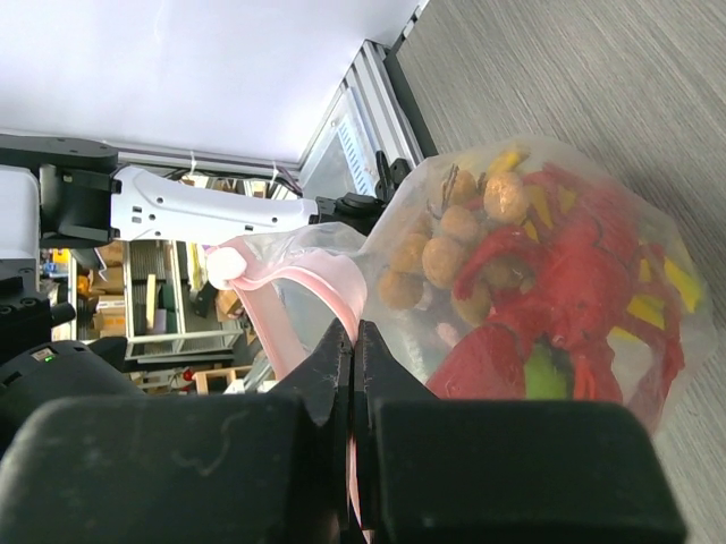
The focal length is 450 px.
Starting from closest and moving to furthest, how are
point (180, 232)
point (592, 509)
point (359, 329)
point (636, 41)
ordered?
1. point (592, 509)
2. point (359, 329)
3. point (636, 41)
4. point (180, 232)

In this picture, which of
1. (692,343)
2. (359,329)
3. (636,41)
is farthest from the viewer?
(636,41)

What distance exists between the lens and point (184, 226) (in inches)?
16.94

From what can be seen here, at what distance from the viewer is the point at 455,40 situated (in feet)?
1.63

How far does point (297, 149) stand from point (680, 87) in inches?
24.64

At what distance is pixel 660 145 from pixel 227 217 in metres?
0.37

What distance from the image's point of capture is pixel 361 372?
94 millimetres

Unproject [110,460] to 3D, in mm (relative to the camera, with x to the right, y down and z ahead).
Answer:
(-18, 14, 32)

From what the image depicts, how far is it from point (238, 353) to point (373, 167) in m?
3.17

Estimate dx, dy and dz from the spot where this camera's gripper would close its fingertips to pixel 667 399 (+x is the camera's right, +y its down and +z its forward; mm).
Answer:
(219, 74, 165)

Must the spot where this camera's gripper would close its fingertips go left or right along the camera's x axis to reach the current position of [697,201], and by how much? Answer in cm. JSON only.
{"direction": "right", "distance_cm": 23.1}

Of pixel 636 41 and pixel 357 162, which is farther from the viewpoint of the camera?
pixel 357 162

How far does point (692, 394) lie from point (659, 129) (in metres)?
0.19

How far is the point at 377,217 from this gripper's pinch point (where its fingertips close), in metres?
0.34

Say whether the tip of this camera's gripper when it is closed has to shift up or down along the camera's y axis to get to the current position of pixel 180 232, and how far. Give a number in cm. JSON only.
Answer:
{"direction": "up", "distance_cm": 5.6}

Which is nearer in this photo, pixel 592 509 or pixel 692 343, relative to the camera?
pixel 592 509

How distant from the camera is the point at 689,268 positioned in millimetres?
301

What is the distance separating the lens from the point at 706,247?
29.7 centimetres

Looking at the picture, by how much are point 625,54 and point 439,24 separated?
245 mm

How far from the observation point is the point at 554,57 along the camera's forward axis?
39.2cm

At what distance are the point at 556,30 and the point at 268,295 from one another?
373mm

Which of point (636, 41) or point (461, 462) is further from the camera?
point (636, 41)

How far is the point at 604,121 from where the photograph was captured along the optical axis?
1.166 ft

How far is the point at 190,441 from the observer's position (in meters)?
0.03

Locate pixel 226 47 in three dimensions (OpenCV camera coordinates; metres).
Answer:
(-0.188, -0.305, 0.598)

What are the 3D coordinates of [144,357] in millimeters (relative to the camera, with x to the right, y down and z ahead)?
(-1704, 666, 3417)

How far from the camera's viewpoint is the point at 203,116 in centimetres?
69.3
